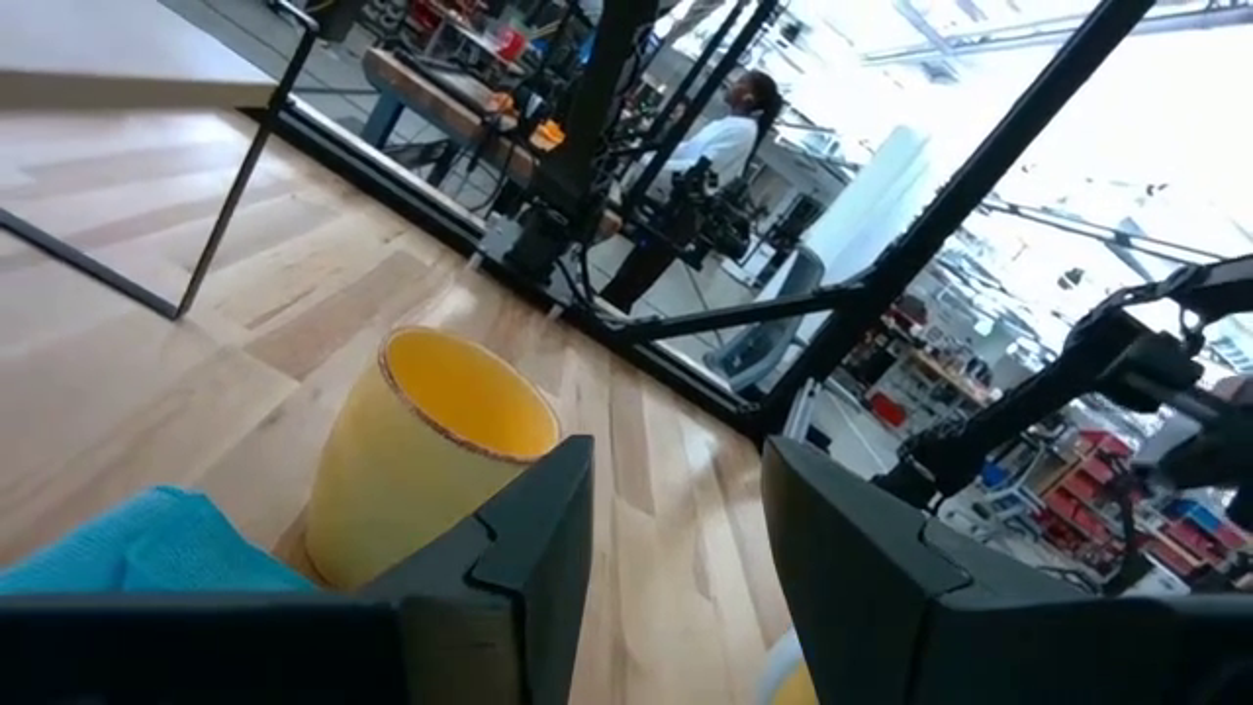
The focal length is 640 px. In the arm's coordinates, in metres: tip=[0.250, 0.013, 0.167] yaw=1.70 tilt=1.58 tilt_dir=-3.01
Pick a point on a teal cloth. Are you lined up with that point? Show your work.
Teal cloth: pixel (163, 545)
Going straight down, the gripper lands: below the picture
Gap right in the picture ≈ -0.099 m
Gap up in the picture ≈ 0.094 m
Picture right, in the arm's axes = (cos(yaw), sin(yaw)) = (cos(1.70), sin(1.70)) = (-0.129, 0.992)
Picture up, in the arm's axes = (-sin(yaw), cos(yaw)) = (-0.992, -0.129)
Move = gap right * picture right + gap up * picture up = -0.099 * (-0.129, 0.992) + 0.094 * (-0.992, -0.129) = (-0.080, -0.110) m
New position = tip + move = (0.250, 0.013) + (-0.080, -0.110) = (0.170, -0.097) m
Distance to move = sqrt((-0.080)^2 + (-0.110)^2) = 0.136 m
Lined up (within 0.02 m)? 0.136 >= 0.02, so no
